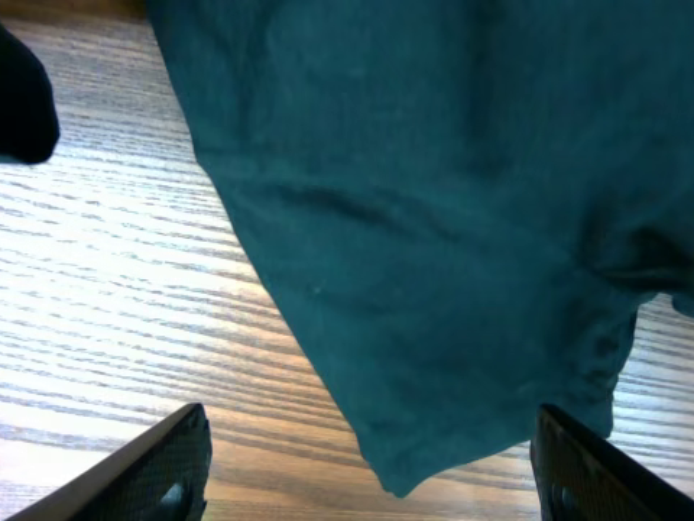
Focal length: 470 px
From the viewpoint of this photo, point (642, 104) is 15.8 centimetres away.
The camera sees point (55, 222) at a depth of 16.8 centimetres.
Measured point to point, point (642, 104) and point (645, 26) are 2.5 centimetres apart.
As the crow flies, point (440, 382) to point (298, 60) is 14.5 centimetres.
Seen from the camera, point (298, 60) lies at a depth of 14.8 centimetres.
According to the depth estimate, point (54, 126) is 11.1 centimetres from the camera.
